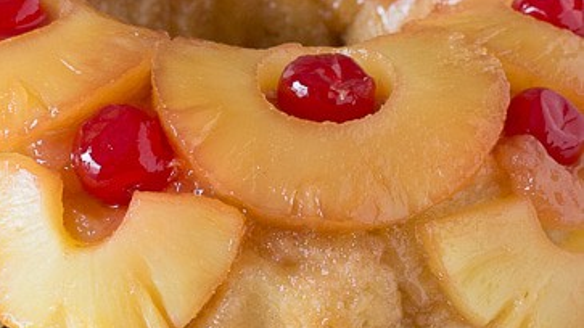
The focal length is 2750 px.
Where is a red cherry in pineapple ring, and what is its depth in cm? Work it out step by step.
Position in the image: (121, 153)
Opposite edges: (73, 151), (172, 156)
Size in pixels = sqrt((172 - 73)^2 + (156 - 151)^2) = 99 px
True size ≈ 2.2 cm
Depth = focal length * true size / size in pixels = 2750 * 2.2 / 99 = 61.1 cm
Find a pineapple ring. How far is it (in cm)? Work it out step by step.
Position in the image: (333, 155)
Opposite edges: (166, 129), (501, 129)
Size in pixels = 501 - 166 = 335 px
True size ≈ 7.4 cm
Depth = focal length * true size / size in pixels = 2750 * 7.4 / 335 = 60.7 cm
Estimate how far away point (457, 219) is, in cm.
61.2
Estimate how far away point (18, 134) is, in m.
0.62
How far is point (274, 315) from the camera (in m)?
0.60
